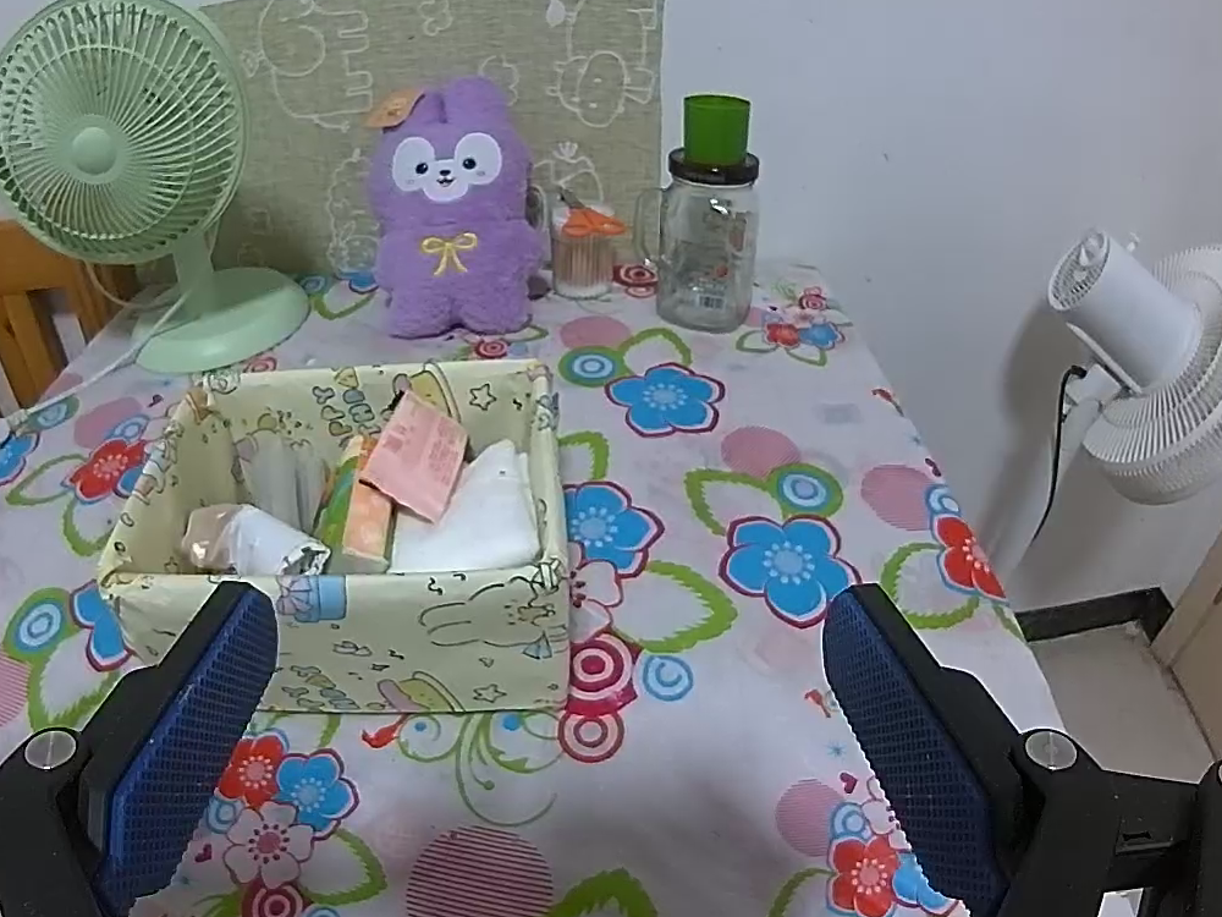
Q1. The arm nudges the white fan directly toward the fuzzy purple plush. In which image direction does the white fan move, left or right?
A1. Left.

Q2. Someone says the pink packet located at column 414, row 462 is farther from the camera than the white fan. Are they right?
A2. No.

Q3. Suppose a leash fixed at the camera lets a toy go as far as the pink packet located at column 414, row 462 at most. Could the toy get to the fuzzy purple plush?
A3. No.

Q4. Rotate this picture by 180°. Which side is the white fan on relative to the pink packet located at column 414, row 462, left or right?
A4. Left.

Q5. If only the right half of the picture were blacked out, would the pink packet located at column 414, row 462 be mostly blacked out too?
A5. No.

